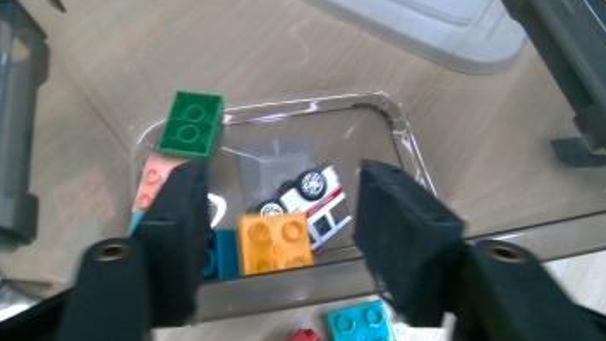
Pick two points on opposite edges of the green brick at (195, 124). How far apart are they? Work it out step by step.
True span: about 3.5 cm
Endpoints: (168, 120), (220, 129)
Span in pixels = sqrt((220 - 168)^2 + (129 - 120)^2) = 53 px
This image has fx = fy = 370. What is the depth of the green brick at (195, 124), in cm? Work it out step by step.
Distance = focal length * true span / span in pixels = 370 * 3.5 / 53 = 24.4 cm
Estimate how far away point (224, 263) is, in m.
0.191
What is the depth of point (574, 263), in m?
0.230
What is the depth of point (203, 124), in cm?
24.8
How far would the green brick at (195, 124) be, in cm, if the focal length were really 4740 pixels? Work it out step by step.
Distance = focal length * true span / span in pixels = 4740 * 3.5 / 53 = 313.0 cm
